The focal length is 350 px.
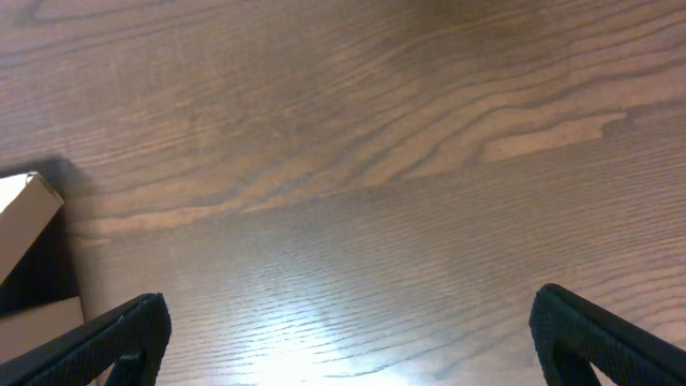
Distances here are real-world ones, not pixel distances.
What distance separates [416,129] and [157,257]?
0.28 m

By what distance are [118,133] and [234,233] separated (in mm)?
158

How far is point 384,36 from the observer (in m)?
0.32

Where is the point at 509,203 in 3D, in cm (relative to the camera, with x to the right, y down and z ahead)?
(14.8, 1.0, 30.2)

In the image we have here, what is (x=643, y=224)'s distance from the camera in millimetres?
288

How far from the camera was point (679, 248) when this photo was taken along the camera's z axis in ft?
0.94

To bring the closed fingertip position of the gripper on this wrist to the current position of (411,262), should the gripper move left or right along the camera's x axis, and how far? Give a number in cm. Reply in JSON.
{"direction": "right", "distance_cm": 6.4}

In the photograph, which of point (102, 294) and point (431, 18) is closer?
point (431, 18)

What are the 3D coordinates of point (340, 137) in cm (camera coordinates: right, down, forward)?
(0.0, -4.9, 32.0)

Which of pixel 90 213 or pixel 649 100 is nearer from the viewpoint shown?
pixel 649 100

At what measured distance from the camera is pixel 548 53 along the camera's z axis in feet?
0.98

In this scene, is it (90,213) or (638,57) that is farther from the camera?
(90,213)

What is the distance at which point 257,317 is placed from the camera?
328 millimetres

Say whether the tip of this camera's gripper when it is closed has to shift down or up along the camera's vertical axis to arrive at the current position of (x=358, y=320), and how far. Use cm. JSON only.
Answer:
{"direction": "down", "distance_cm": 8.2}

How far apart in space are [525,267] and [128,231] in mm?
376

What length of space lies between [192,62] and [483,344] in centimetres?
37.7

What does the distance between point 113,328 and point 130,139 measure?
0.33 meters

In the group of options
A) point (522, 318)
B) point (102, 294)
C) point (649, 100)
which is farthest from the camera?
point (102, 294)

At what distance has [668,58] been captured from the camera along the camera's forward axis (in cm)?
28.7

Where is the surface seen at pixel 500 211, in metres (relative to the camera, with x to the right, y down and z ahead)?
(0.140, 0.018, 0.302)

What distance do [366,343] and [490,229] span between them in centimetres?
15.1

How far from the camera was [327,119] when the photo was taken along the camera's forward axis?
32.2 centimetres

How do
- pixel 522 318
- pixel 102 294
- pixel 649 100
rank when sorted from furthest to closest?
pixel 102 294 > pixel 649 100 > pixel 522 318

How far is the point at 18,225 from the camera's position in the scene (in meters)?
0.30

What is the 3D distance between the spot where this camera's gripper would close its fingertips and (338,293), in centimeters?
23.2

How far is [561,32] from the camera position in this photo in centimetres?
29.7

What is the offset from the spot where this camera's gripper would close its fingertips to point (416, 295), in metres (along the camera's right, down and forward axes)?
(0.069, 0.058, 0.215)
